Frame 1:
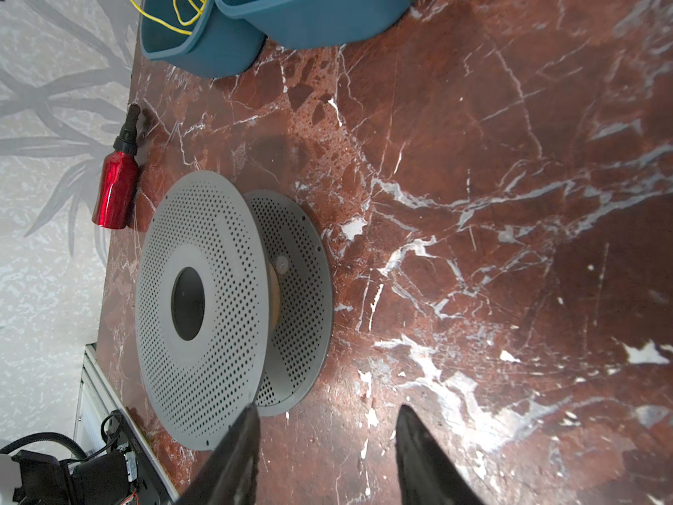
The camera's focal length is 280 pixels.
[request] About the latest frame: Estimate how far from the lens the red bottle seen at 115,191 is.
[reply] 440 millimetres
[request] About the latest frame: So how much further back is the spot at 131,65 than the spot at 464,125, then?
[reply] 387 millimetres
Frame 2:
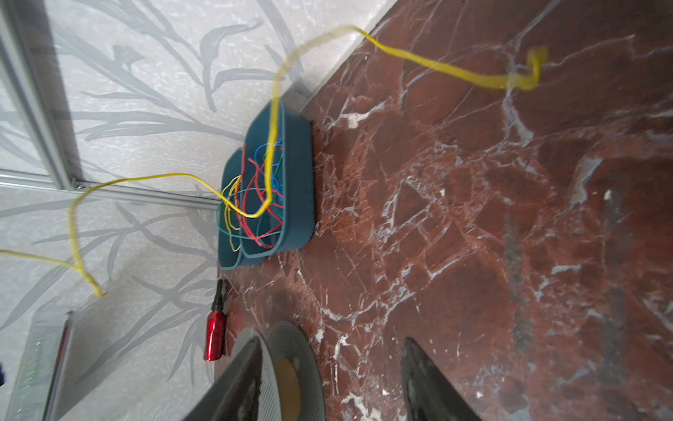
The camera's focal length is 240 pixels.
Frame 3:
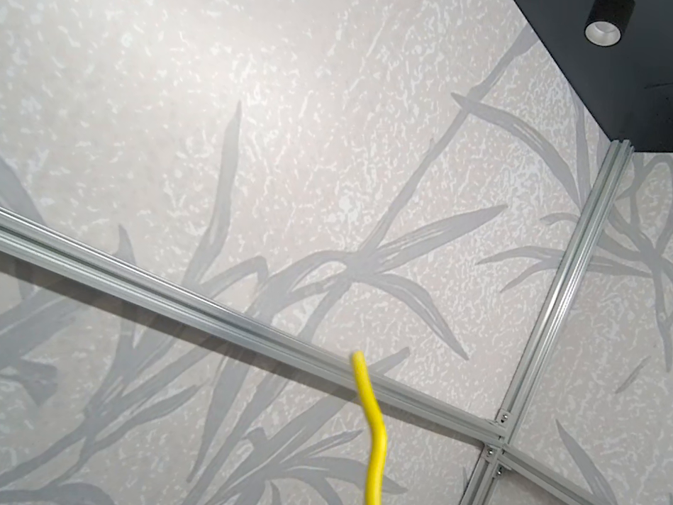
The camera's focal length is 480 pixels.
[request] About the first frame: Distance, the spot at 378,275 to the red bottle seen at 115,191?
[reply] 465 millimetres
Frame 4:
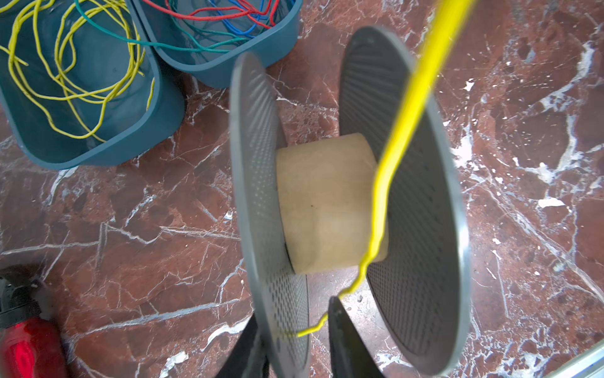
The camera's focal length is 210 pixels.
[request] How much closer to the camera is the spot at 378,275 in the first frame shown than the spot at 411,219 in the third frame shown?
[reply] 481 millimetres
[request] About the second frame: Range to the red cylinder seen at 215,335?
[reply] 643 millimetres
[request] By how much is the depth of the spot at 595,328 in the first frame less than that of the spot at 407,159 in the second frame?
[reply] 126 millimetres
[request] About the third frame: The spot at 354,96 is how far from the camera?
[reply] 603 millimetres
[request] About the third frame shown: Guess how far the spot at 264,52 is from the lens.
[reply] 539 millimetres
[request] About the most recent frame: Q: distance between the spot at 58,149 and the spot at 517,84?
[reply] 537 millimetres
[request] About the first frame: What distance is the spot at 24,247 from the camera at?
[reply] 487 millimetres
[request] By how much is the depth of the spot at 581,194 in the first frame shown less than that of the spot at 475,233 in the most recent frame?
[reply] 111 millimetres
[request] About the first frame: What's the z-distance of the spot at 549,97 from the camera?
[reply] 150 millimetres
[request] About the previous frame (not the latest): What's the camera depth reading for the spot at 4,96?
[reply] 431 millimetres
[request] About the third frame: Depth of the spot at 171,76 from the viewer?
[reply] 496 millimetres
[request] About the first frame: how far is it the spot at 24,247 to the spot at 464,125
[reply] 716 millimetres
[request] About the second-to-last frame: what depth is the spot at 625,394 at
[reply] 726 millimetres
